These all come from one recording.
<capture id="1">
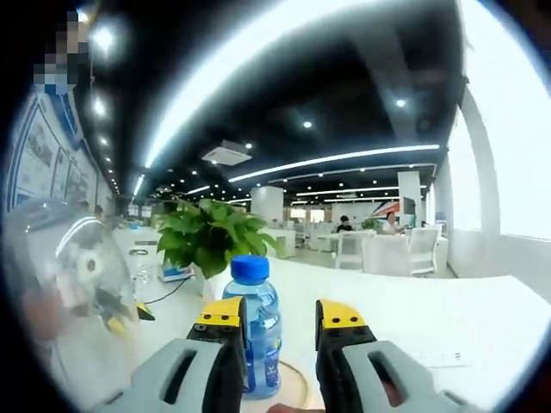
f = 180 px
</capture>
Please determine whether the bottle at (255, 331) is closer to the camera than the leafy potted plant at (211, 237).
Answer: Yes.
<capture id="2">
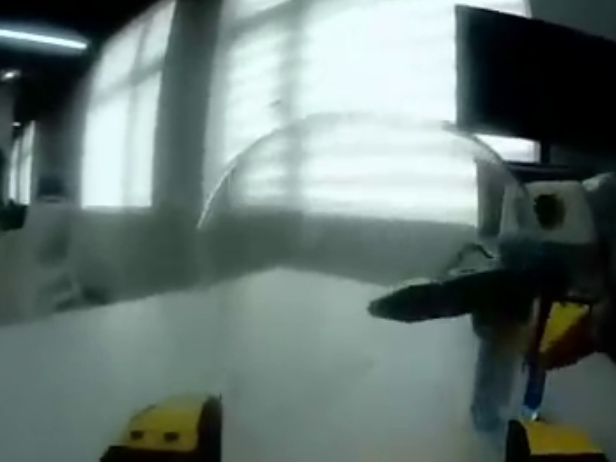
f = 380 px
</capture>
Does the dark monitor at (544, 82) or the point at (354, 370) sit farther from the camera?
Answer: The dark monitor at (544, 82).
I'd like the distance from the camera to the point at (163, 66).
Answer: 2.62 meters.
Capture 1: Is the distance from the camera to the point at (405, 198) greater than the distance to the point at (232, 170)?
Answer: No.
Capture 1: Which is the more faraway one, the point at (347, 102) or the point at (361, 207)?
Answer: The point at (361, 207).
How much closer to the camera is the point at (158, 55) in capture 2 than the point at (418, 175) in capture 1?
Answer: 1.32 meters.
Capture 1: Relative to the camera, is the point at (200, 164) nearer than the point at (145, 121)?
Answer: No.
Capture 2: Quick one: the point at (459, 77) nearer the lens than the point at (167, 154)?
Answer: Yes.
